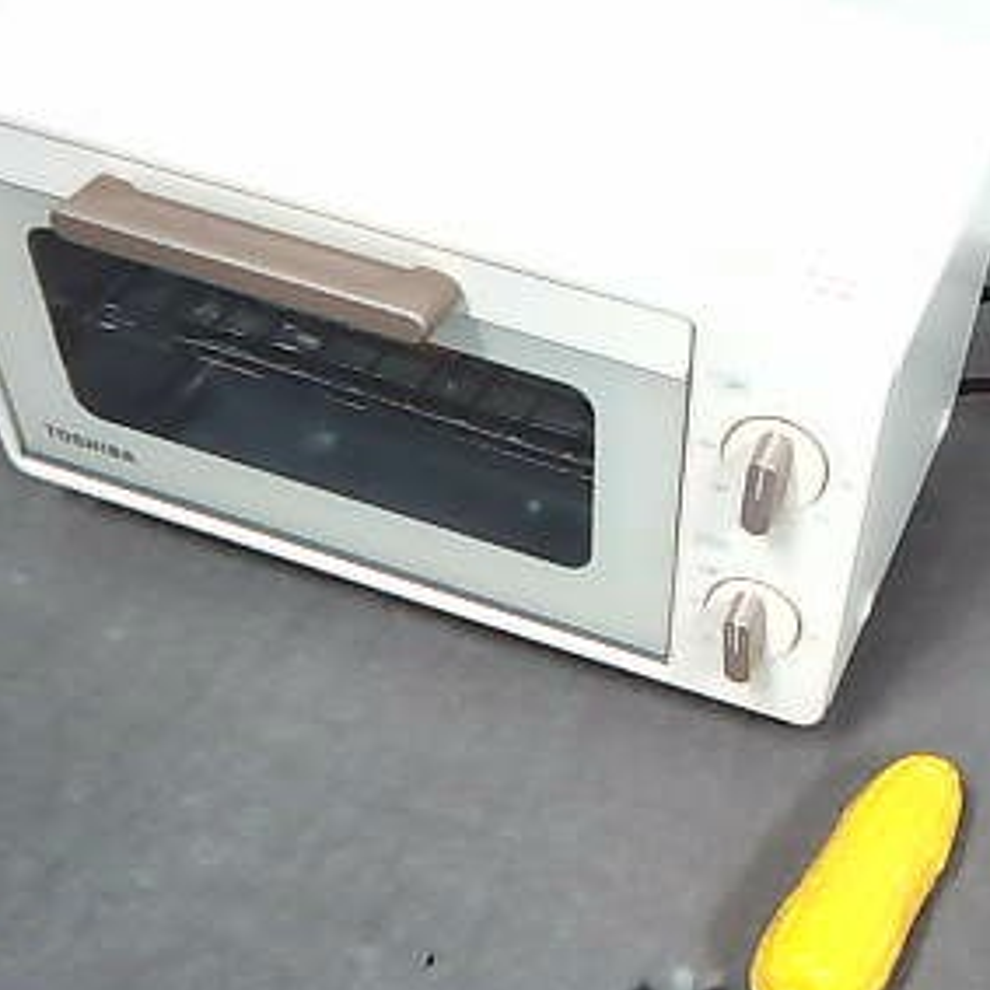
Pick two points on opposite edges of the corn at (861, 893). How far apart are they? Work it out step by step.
Actual span ~ 4.2 cm
Edges: (809, 868), (916, 921)
Apparent span = sqrt((916 - 809)**2 + (921 - 868)**2) = 119 px
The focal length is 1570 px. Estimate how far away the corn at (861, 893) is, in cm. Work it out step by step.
Depth = focal length * actual span / apparent span = 1570 * 4.2 / 119 = 55.4 cm
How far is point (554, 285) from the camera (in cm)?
49.8
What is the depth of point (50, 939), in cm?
55.5
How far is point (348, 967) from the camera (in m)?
0.558
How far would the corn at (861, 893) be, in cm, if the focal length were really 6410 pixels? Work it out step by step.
Depth = focal length * actual span / apparent span = 6410 * 4.2 / 119 = 226.2 cm
